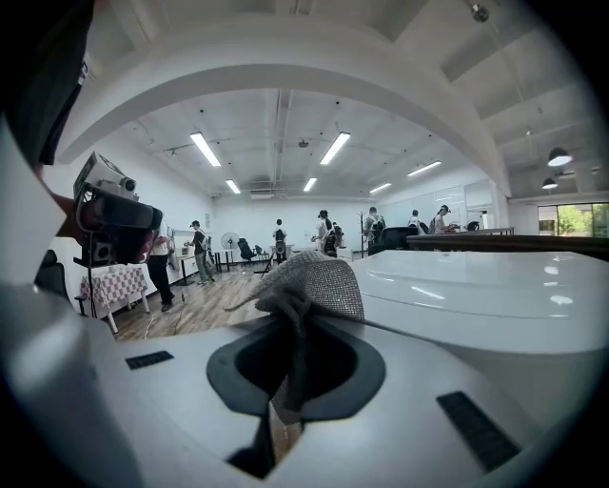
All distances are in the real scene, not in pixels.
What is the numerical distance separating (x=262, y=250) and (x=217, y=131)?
4539 millimetres

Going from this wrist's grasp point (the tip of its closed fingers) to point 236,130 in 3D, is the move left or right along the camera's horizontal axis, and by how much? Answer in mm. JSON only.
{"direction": "left", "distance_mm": 1426}

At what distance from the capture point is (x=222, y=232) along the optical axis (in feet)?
19.158

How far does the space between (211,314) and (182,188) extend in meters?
4.024

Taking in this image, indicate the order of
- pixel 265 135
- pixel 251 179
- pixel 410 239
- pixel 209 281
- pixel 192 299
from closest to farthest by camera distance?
1. pixel 410 239
2. pixel 192 299
3. pixel 265 135
4. pixel 209 281
5. pixel 251 179

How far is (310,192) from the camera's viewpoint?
576.0 cm

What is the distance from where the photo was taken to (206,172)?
3.884m

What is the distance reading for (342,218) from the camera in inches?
236.42

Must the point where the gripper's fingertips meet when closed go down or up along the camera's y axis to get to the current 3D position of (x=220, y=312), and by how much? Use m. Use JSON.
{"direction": "down", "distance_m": 1.036}

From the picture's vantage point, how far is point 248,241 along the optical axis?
5951 mm

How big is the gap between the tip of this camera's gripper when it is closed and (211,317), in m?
2.388

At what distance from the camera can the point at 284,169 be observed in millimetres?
4761

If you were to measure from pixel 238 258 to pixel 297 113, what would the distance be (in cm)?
553.4

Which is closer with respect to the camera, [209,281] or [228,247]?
[209,281]

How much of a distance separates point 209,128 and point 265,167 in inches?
92.81

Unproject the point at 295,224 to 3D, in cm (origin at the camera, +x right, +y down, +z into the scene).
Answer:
(-31.4, -78.5, 597.5)

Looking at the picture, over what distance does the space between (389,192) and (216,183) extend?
23.491 ft

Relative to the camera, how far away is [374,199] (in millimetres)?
5865

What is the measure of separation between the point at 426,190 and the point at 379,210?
2136 millimetres

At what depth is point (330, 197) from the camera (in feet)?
19.149

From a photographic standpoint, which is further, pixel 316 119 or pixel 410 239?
pixel 316 119

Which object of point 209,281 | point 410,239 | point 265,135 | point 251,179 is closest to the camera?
point 410,239

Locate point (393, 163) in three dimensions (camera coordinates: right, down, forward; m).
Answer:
(3.405, -3.004, 4.523)

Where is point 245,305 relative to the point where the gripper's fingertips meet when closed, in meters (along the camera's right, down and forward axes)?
(-0.971, 0.997, 2.134)

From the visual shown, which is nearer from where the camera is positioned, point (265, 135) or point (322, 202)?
point (265, 135)

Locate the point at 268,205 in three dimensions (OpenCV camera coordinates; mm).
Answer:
(-1433, -1590, 5874)

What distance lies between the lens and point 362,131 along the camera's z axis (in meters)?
2.998
